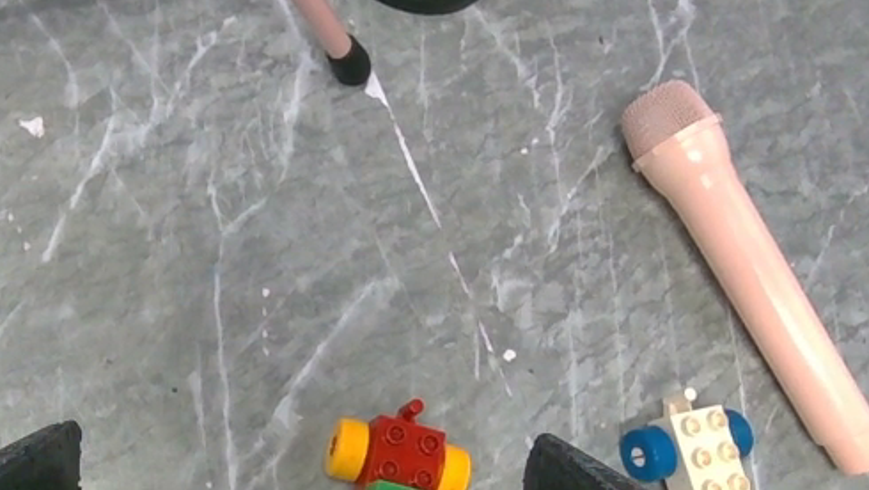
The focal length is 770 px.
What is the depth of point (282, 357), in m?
0.364
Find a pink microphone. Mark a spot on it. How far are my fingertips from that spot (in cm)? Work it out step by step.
Where the fingertips would meet: at (300, 446), depth: about 14.9 cm
Pink microphone: at (669, 121), depth: about 40.7 cm
Ahead = object depth - fingertip depth = 40.7 - 14.9 = 25.8 cm
Right of the fingertips: about 18.7 cm
Down from the fingertips: about -14.3 cm
Straight-line distance = sqrt(ahead^2 + right^2 + down^2) = sqrt(25.8^2 + 18.7^2 + (-14.3)^2) = 34.9 cm
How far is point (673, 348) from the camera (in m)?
0.418
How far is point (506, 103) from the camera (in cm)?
43.6
